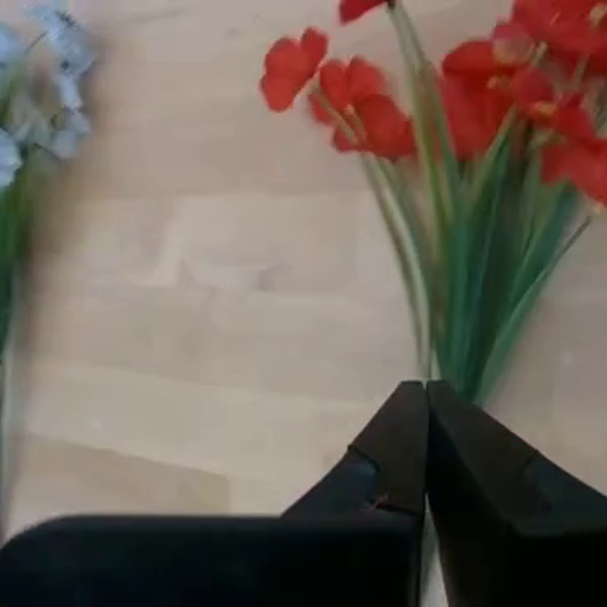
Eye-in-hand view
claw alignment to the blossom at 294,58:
left: 5.0 centimetres / up: 7.6 centimetres
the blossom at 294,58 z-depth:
25.8 centimetres
